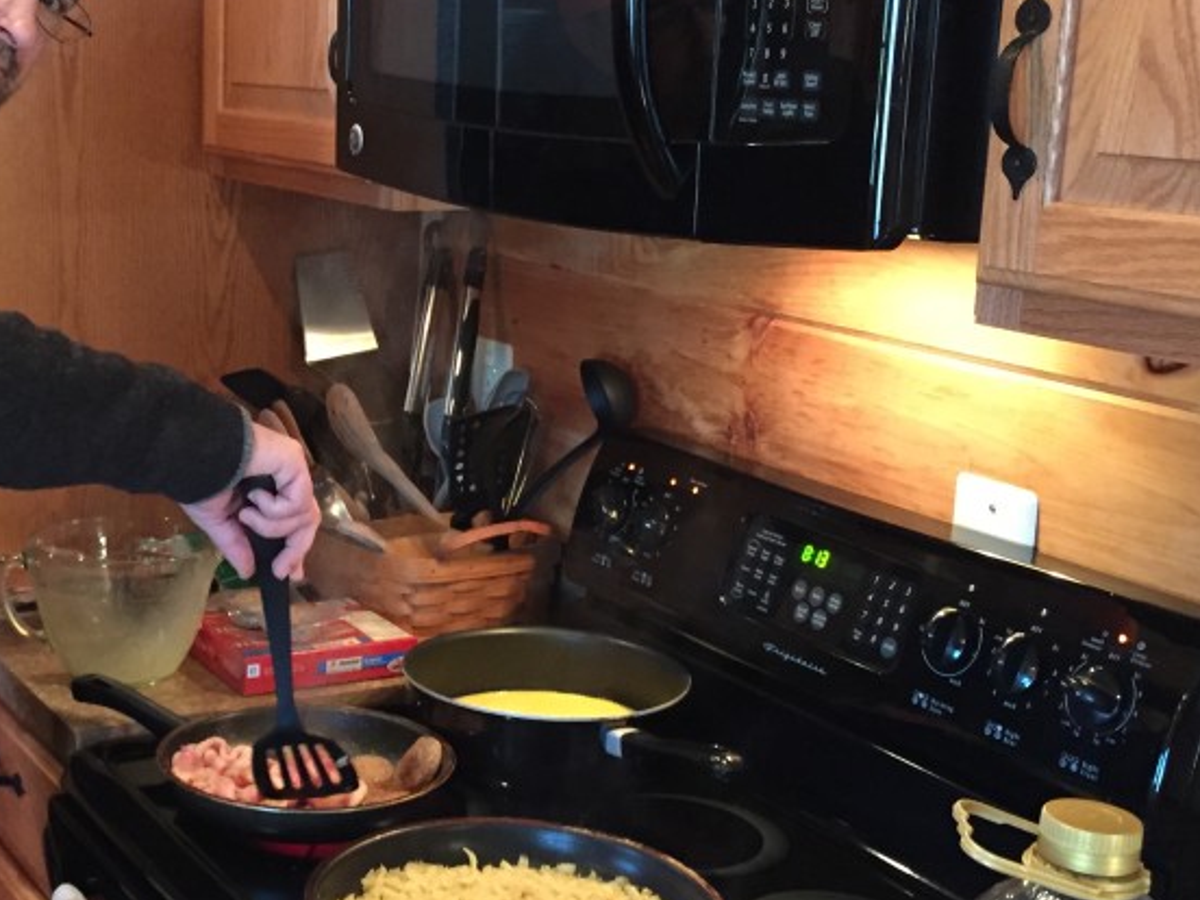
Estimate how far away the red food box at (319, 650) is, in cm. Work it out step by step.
Edge pixels: (194, 638), (400, 664)
Actual size ≈ 21.3 cm
Apparent size = √((400 − 194)² + (664 − 638)²) = 208 px
Focal length ≈ 1840 px
Depth = focal length × actual size ÷ apparent size = 1840 × 21.3 ÷ 208 = 188.4 cm
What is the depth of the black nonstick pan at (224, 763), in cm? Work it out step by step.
Edge pixels: (73, 698), (446, 744)
Actual size ≈ 34.0 cm
Apparent size = √((446 − 73)² + (744 − 698)²) = 376 px
Depth = focal length × actual size ÷ apparent size = 1840 × 34.0 ÷ 376 = 166.4 cm
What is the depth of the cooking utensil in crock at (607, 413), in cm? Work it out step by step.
Edge pixels: (603, 359), (527, 515)
Actual size ≈ 18.3 cm
Apparent size = √((603 − 527)² + (515 − 359)²) = 174 px
Depth = focal length × actual size ÷ apparent size = 1840 × 18.3 ÷ 174 = 193.5 cm
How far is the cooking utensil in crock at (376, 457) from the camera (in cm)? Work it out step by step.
Edge pixels: (329, 386), (439, 531)
Actual size ≈ 20.9 cm
Apparent size = √((439 − 329)² + (531 − 386)²) = 182 px
Depth = focal length × actual size ÷ apparent size = 1840 × 20.9 ÷ 182 = 211.3 cm
